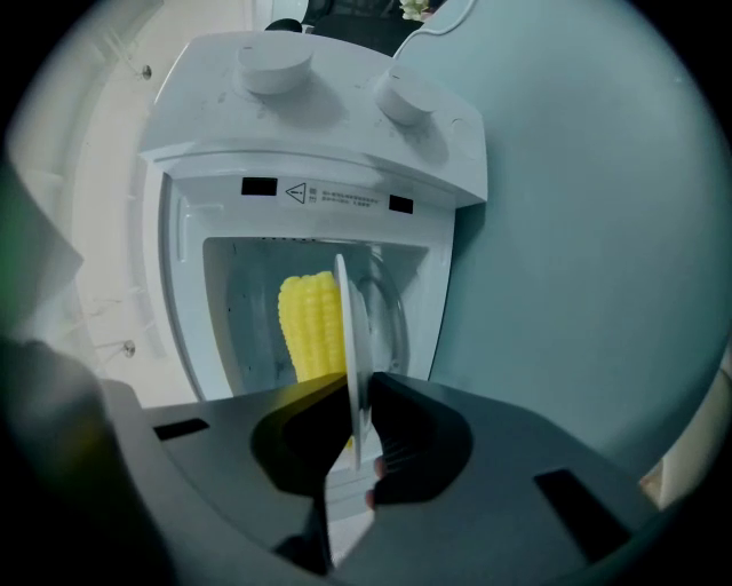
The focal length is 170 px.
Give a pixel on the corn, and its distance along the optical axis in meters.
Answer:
(310,326), 0.100 meters

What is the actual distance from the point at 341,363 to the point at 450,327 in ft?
0.412

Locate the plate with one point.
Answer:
(349, 333)

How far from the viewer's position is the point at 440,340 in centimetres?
18.4

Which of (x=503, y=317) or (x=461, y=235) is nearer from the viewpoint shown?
(x=503, y=317)

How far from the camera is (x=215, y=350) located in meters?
0.106

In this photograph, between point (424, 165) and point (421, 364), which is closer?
point (424, 165)

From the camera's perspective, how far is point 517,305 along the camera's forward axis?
109mm

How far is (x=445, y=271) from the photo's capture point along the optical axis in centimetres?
15.6

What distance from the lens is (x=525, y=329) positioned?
10.2 cm

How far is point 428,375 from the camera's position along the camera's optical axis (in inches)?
7.31

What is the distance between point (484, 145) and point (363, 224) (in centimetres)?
12.6

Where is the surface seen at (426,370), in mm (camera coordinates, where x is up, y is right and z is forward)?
(-92, 67, 182)

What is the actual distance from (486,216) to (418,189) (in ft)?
0.226

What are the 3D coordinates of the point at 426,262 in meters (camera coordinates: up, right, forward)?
(0.025, 0.054, 0.153)

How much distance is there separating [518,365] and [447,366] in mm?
79

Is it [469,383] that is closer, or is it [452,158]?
[452,158]

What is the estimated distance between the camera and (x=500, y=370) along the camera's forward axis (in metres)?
0.118

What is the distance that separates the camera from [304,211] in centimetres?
11.4
